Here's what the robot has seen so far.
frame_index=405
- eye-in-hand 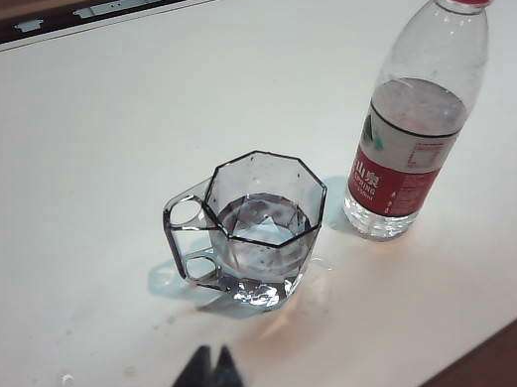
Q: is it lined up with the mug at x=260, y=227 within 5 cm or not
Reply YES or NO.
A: NO
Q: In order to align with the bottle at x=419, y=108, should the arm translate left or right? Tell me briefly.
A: Hmm, right.
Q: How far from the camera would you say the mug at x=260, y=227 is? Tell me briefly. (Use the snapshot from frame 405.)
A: It's roughly 36.4 cm from the lens.
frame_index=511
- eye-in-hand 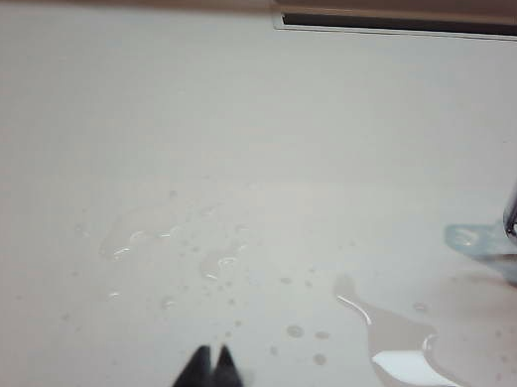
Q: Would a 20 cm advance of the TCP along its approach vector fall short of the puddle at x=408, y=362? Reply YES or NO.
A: NO
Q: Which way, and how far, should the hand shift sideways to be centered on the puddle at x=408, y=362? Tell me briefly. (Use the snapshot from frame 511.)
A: Roughly 8.5 cm right for the puddle at x=408, y=362.
